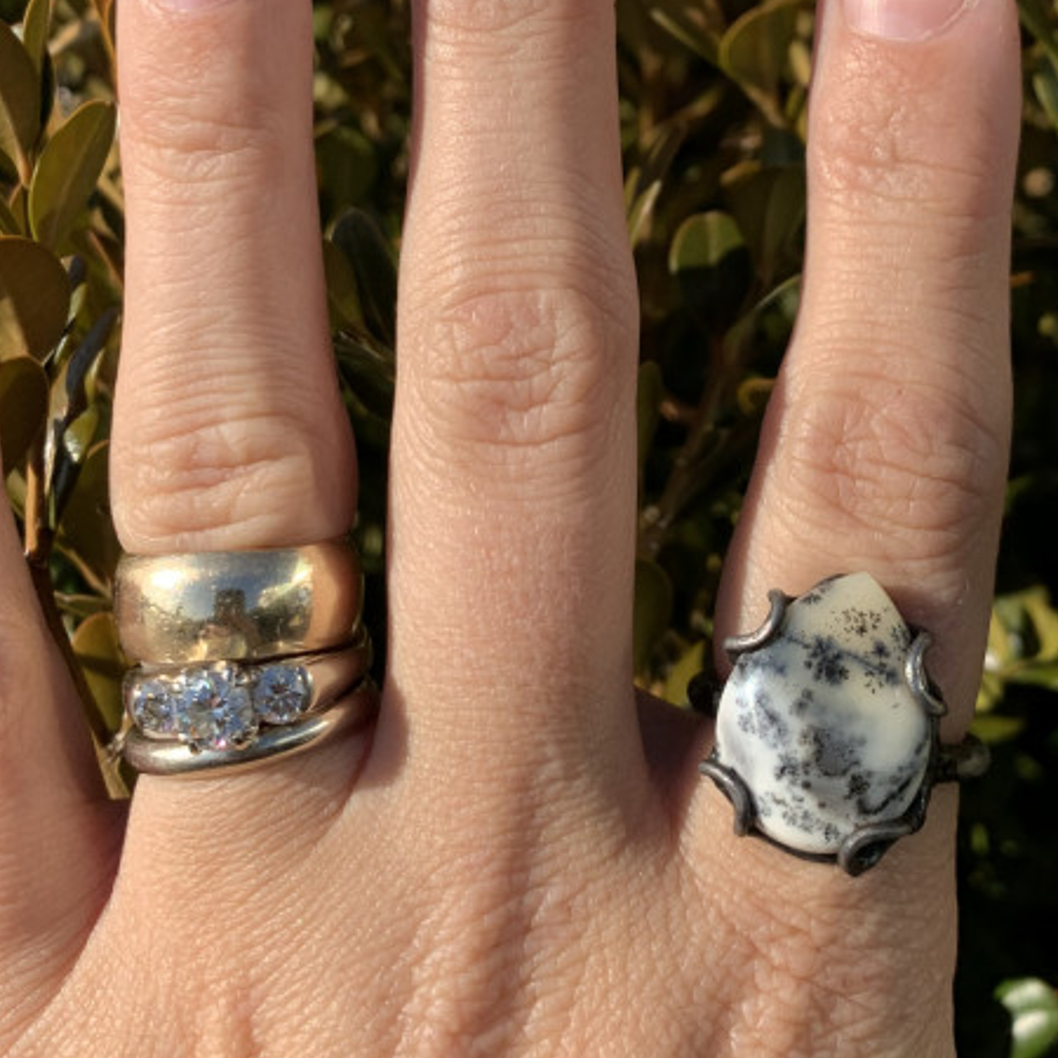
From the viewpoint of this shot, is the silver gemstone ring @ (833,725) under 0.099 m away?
no
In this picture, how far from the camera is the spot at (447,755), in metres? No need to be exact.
approx. 0.22 m
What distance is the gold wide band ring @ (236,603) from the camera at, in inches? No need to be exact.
approx. 8 in
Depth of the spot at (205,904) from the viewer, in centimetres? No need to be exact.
approx. 22 cm
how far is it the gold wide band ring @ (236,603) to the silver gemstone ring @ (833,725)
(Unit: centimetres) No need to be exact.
approx. 5 cm
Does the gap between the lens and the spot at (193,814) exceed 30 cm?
no
